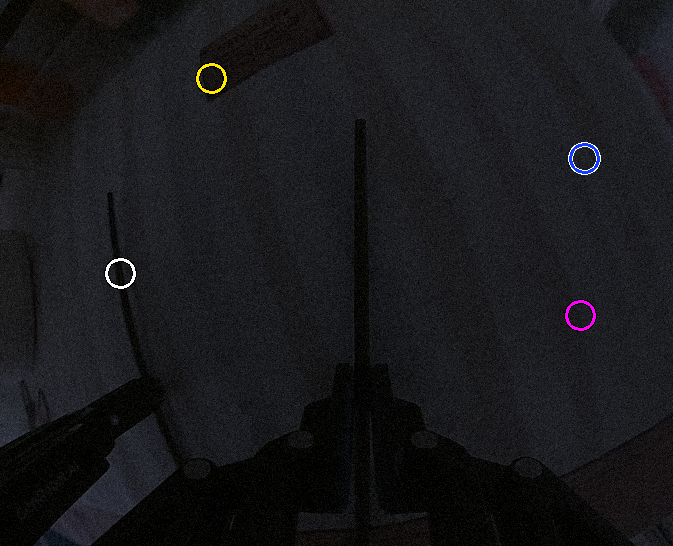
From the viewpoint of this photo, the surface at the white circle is 16.9 cm away.
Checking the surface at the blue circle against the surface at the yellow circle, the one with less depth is the surface at the blue circle.
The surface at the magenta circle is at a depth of 10.7 cm.
